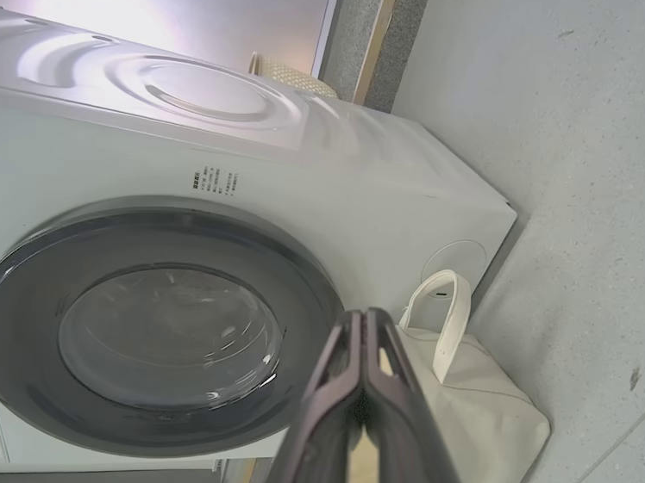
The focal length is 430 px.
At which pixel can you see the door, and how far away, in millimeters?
(13,324), 540 millimeters

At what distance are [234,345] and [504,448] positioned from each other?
42.5 cm

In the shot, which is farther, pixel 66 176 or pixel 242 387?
pixel 242 387

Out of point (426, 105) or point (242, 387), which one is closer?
point (242, 387)

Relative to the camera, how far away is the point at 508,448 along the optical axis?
0.524 m

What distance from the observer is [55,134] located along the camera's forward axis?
457 millimetres

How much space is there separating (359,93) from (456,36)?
299mm

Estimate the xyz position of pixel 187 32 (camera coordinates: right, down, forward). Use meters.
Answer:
(-0.384, -0.600, 1.285)

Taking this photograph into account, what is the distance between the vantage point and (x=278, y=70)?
118.0 cm

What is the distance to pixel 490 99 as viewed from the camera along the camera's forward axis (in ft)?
2.579

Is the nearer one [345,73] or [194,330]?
[194,330]

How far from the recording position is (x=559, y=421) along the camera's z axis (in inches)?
20.66

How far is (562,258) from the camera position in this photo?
0.567 meters

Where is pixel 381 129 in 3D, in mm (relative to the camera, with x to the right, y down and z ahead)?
(111, -208, 800)

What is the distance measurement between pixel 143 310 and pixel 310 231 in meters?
0.268

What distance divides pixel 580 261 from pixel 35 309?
2.278 ft

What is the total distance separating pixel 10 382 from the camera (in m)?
0.585

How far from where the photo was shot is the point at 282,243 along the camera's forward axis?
1.730ft
